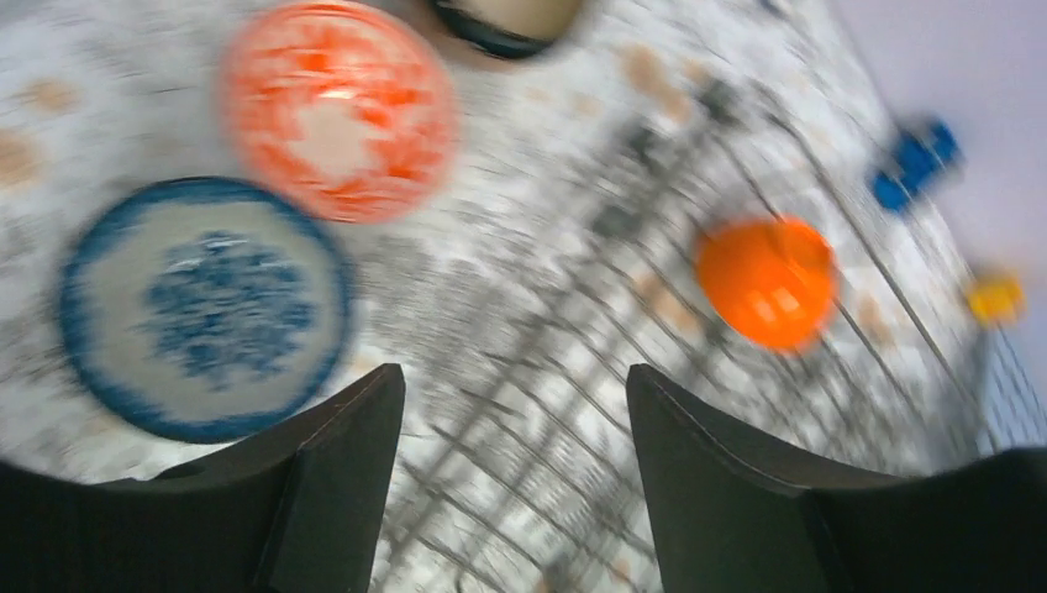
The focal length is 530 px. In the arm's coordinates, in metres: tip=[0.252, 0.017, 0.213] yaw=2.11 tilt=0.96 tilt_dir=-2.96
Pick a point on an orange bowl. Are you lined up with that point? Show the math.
Orange bowl: at (340, 110)
Spot straight below the gripper: (375, 332)
Offset right in the image: about -0.024 m
Offset up in the image: about 0.131 m
Image right, in the arm's axes = (cos(yaw), sin(yaw)) = (cos(2.11), sin(2.11)) = (-0.513, 0.858)
Image up, in the arm's axes = (-sin(yaw), cos(yaw)) = (-0.858, -0.513)
Move = offset right * image right + offset up * image up = -0.024 * (-0.513, 0.858) + 0.131 * (-0.858, -0.513) = (-0.100, -0.088) m
Target = tip + move = (0.252, 0.017) + (-0.100, -0.088) = (0.152, -0.071) m
Length of the move = sqrt((-0.100)^2 + (-0.088)^2) = 0.133 m
Lined up (within 0.02 m)? 0.133 >= 0.02, so no
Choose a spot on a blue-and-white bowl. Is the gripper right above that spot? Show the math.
Blue-and-white bowl: at (205, 315)
Spot straight below the gripper: (375, 332)
Offset right in the image: about -0.091 m
Offset up in the image: about 0.011 m
Image right, in the arm's axes = (cos(yaw), sin(yaw)) = (cos(2.11), sin(2.11)) = (-0.513, 0.858)
Image up, in the arm's axes = (-sin(yaw), cos(yaw)) = (-0.858, -0.513)
Move = offset right * image right + offset up * image up = -0.091 * (-0.513, 0.858) + 0.011 * (-0.858, -0.513) = (0.037, -0.084) m
Target = tip + move = (0.252, 0.017) + (0.037, -0.084) = (0.289, -0.067) m
Length of the move = sqrt(0.037^2 + (-0.084)^2) = 0.092 m
Lined up (within 0.02 m)? 0.092 >= 0.02, so no
